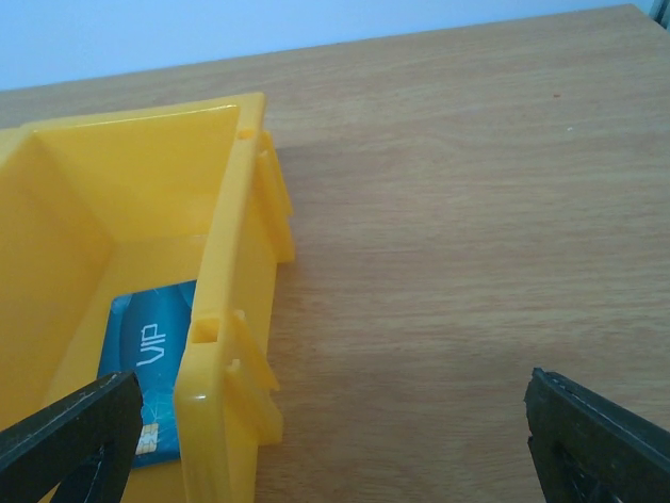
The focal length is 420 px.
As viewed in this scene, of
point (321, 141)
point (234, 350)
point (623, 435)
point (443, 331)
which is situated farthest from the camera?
point (321, 141)

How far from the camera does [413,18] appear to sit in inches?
15.23

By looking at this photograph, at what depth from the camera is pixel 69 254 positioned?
0.21m

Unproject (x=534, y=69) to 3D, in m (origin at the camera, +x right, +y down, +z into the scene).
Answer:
(0.155, -0.142, 0.324)

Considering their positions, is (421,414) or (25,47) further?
(25,47)

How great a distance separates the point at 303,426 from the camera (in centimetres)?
16.4

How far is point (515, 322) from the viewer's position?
182mm

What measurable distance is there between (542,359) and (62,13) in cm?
48.3

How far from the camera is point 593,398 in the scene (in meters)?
0.08

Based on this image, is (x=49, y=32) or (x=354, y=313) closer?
(x=354, y=313)

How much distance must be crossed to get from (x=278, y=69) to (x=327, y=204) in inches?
7.87

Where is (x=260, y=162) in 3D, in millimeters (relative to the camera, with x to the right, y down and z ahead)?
(-29, -35, 164)

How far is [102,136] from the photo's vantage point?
0.19 m

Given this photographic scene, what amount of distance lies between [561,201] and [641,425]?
0.591 ft

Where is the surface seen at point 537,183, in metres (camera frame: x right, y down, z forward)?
(0.115, -0.038, 0.238)

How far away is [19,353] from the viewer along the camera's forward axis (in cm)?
17.4

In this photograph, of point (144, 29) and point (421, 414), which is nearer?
point (421, 414)

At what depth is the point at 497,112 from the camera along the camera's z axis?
0.956 feet

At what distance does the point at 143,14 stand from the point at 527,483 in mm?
458

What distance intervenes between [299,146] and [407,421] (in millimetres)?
201

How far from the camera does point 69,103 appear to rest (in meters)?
0.40

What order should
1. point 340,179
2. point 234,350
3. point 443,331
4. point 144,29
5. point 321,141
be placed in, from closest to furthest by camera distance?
point 234,350, point 443,331, point 340,179, point 321,141, point 144,29

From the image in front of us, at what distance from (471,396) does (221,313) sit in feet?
0.35
